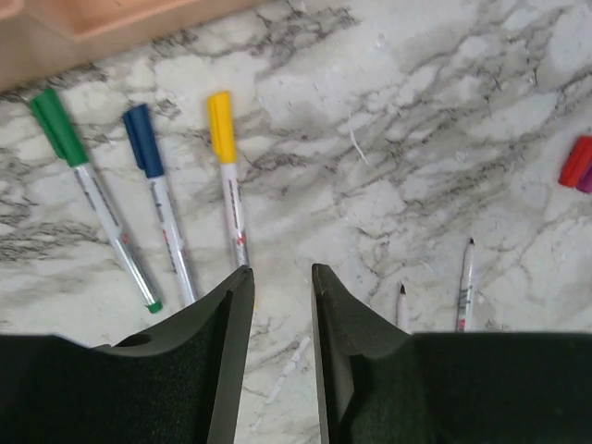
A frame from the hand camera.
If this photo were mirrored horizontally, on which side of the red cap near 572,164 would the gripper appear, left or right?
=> right
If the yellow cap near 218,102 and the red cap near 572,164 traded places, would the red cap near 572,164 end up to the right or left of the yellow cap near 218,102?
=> left
